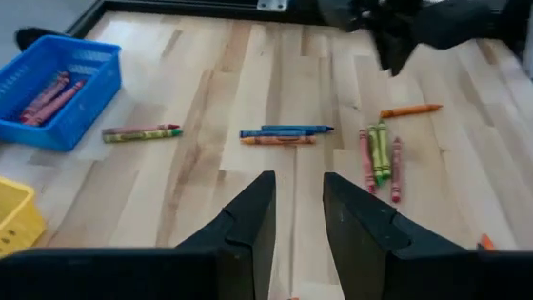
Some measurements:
From the look of it, the red crayon at column 49, row 110 is 38.4 centimeters from the camera.
Distance from the claw tips to the blue crayon at column 320, row 129 is estimated at 28.5 centimeters.
To center on the red crayon at column 49, row 110, the arm must translate left.
